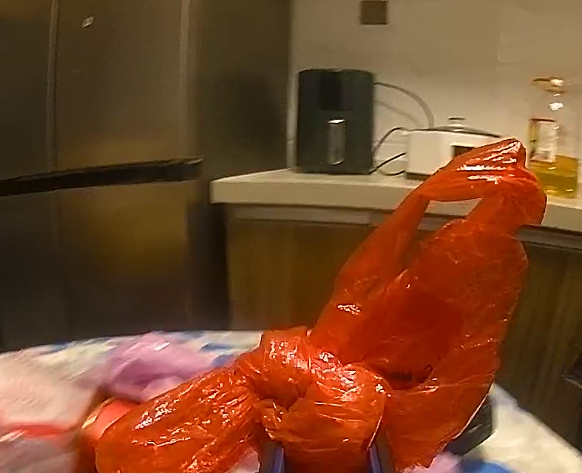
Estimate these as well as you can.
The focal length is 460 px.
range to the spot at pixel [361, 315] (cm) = 12
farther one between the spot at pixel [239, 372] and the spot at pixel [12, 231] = spot at pixel [12, 231]
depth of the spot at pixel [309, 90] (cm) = 123
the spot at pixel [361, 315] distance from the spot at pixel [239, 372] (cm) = 4
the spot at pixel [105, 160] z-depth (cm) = 93
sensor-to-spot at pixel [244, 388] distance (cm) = 12
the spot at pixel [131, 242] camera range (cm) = 95
